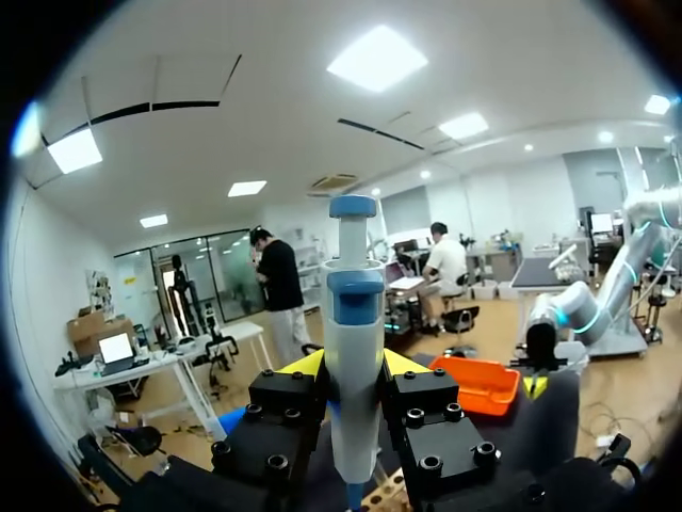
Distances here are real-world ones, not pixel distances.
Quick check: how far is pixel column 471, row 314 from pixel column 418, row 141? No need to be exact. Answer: approx. 2.6 m
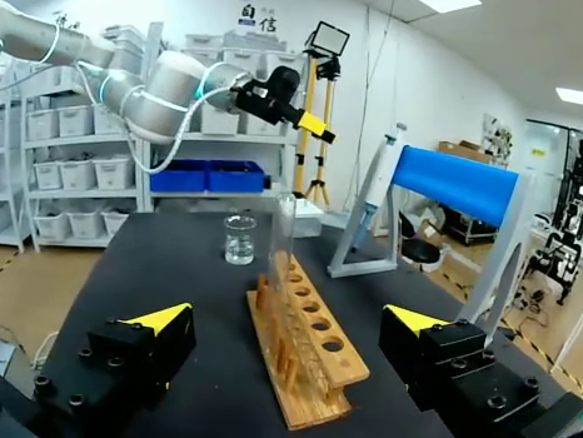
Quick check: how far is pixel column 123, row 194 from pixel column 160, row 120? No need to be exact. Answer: approx. 1.6 m
